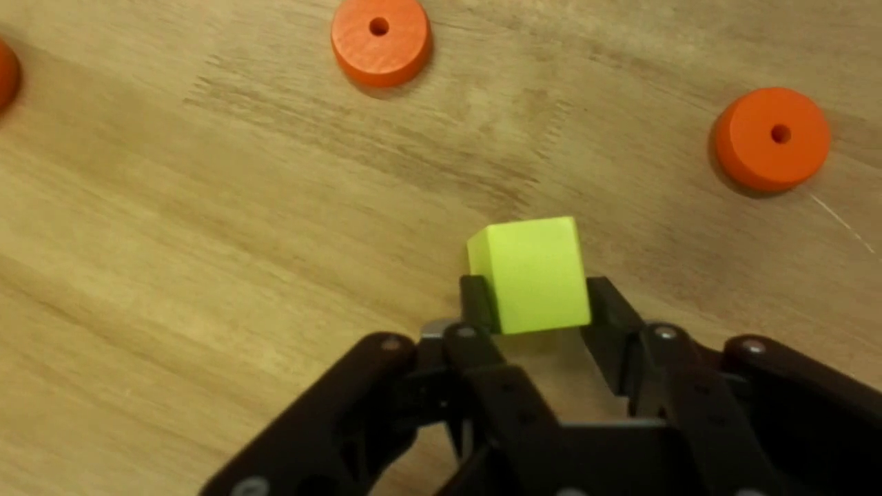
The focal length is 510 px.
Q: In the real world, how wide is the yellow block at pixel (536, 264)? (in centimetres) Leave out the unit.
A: 3.0
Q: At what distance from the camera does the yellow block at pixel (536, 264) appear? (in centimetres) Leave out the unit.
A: 15.4
